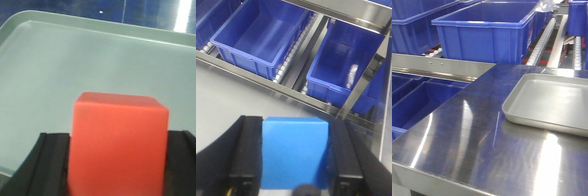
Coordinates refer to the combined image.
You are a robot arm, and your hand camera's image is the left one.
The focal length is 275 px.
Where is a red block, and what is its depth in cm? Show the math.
Location: (118, 143)
Endpoints: (69, 143), (166, 150)
Apparent span = √((166 - 69)² + (150 - 143)²) = 97 px
Real span ≈ 3.3 cm
Distance from the camera = focal length × real span / apparent span = 275 × 3.3 / 97 = 9.4 cm
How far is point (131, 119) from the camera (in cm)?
9.3
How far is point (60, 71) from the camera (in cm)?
36.2
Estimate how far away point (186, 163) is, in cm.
9.3
